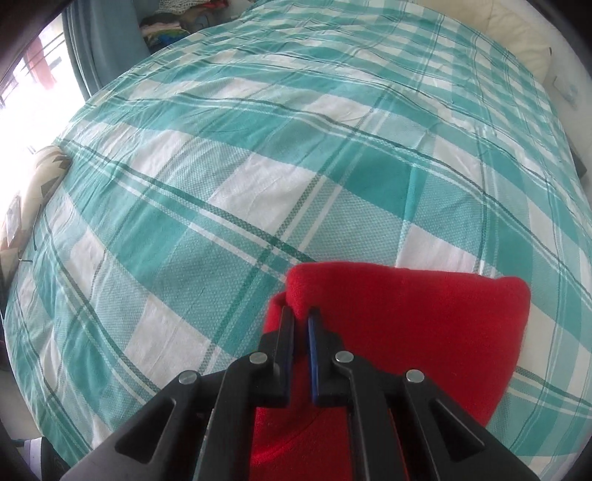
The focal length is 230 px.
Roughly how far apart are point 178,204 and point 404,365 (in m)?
0.227

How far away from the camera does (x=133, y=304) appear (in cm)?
16.6

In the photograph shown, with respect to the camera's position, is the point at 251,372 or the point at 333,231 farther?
the point at 333,231

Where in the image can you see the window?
(33,70)

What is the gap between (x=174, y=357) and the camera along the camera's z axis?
153mm

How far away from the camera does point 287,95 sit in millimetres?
263

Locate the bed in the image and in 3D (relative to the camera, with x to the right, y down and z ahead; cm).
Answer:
(259, 167), at (-3.6, -8.2, 20.5)

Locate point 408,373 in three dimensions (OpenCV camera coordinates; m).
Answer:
(0.038, 0.042, 0.064)

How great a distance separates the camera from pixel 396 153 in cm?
21.1

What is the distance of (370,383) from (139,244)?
223 mm

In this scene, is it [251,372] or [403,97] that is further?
[403,97]

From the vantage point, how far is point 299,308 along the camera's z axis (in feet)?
0.384

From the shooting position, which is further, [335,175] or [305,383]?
[335,175]

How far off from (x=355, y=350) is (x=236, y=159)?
0.656ft

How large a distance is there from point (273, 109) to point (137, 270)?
9.59 inches

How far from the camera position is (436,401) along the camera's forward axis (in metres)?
0.050

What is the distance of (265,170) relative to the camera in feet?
0.663

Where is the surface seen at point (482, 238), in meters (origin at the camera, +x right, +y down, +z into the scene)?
(0.178, -0.015, 0.166)

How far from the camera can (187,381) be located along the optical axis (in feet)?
0.198
